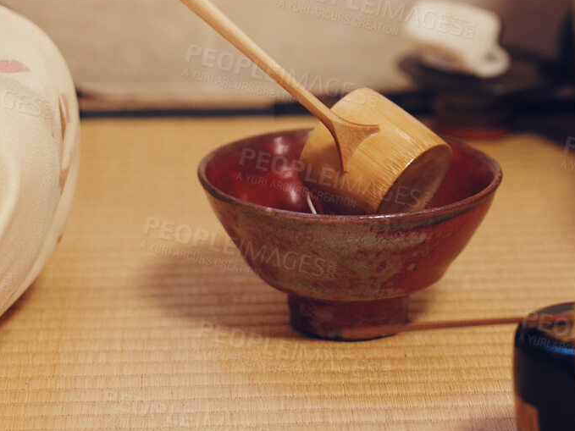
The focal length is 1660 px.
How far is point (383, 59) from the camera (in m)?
1.059
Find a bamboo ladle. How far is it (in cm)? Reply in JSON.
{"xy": [341, 141], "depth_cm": 69.8}
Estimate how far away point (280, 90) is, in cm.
103.9
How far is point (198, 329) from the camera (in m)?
0.720
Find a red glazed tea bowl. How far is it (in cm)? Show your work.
Position in the image: (336, 242)
Edge pixels: (211, 206), (461, 248)
Size in the image = √((461 - 211)² + (248 - 206)²) = 254 px
Real size ≈ 10.4 cm
Depth = focal length × real size / size in the image = 1660 × 10.4 / 254 = 68.0 cm
